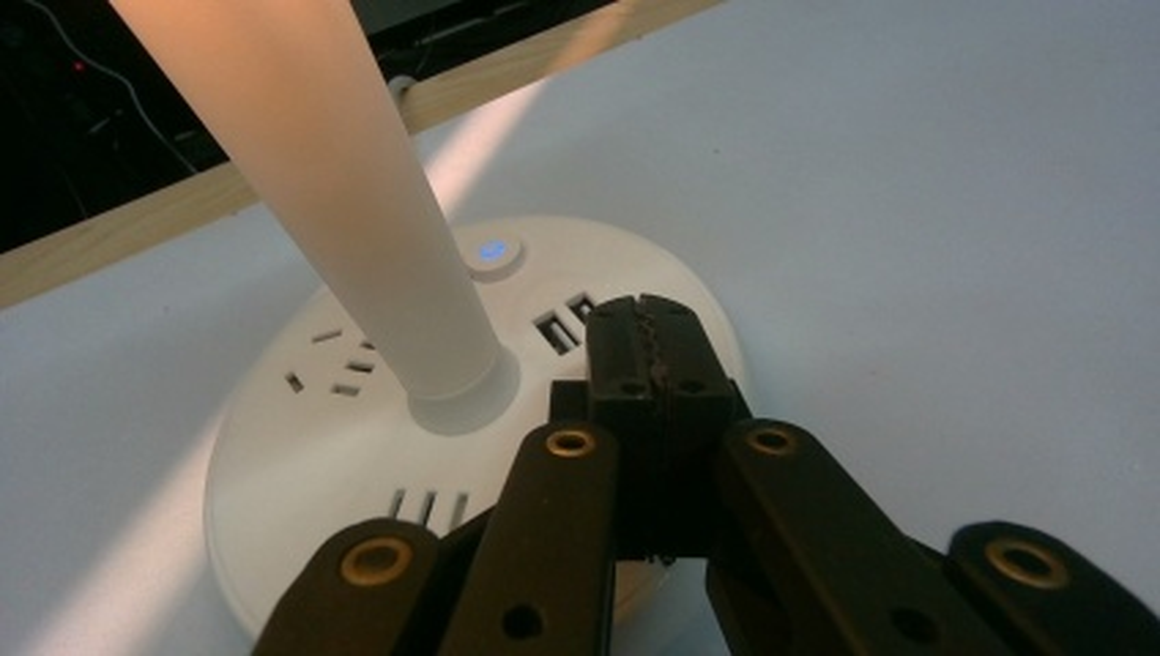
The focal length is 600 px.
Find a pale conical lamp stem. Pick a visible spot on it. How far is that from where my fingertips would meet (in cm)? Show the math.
Where the fingertips would meet: at (630, 367), depth: about 11.4 cm
Pale conical lamp stem: at (266, 61), depth: about 6.6 cm
Ahead = object depth - fingertip depth = 6.6 - 11.4 = -4.8 cm
Right of the fingertips: about -4.5 cm
Down from the fingertips: about -3.7 cm
Total distance = sqrt(ahead^2 + right^2 + down^2) = sqrt((-4.8)^2 + (-4.5)^2 + (-3.7)^2) = 7.5 cm
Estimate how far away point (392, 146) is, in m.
0.08
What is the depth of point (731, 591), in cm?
7.3
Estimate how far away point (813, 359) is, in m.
0.15
